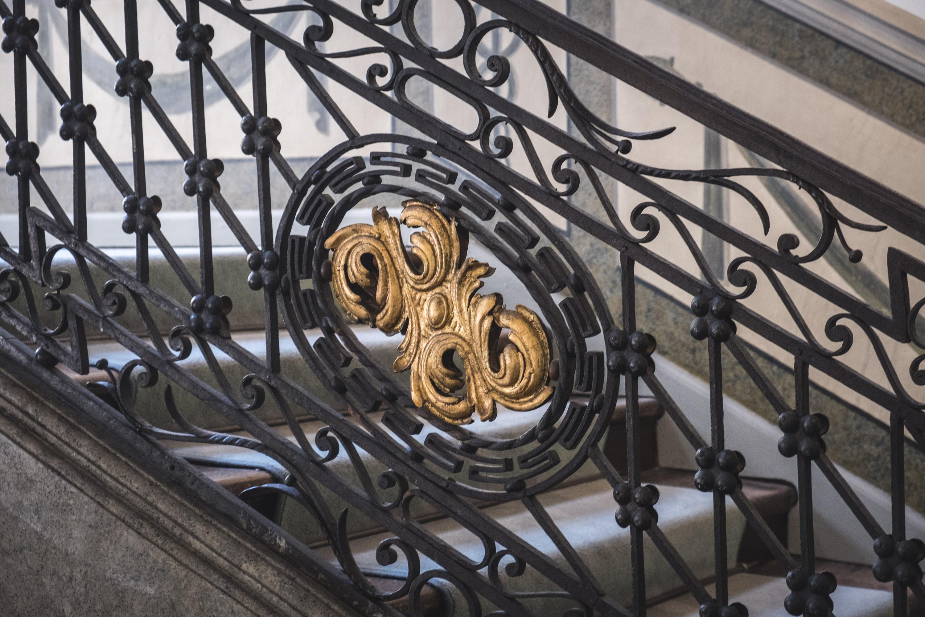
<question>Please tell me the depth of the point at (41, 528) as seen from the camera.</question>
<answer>Estimated at 1.88 meters.</answer>
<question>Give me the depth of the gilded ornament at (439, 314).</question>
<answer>1.71 meters from the camera.</answer>
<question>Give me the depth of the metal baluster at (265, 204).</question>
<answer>Looks like 1.80 meters.</answer>
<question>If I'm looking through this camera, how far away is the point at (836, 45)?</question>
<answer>That's 2.53 meters.</answer>
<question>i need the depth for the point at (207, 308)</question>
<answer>The point at (207, 308) sits about 1.85 meters away.</answer>
